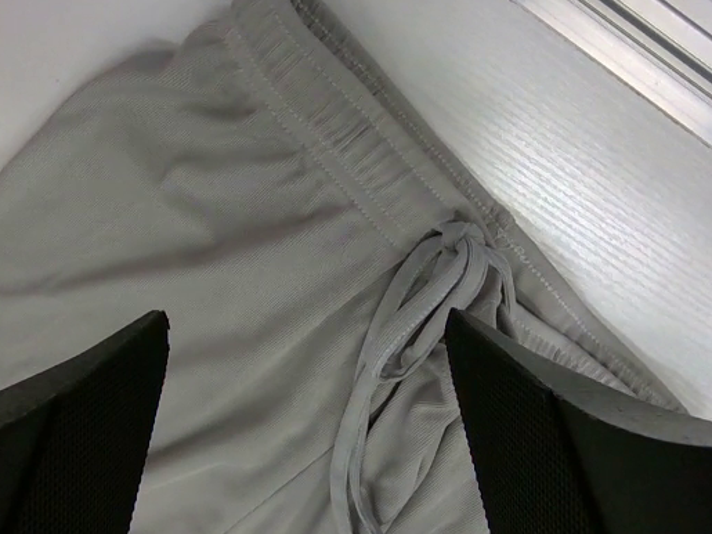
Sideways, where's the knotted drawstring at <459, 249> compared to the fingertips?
0.060 m to the right

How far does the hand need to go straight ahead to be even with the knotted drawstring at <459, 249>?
0.054 m

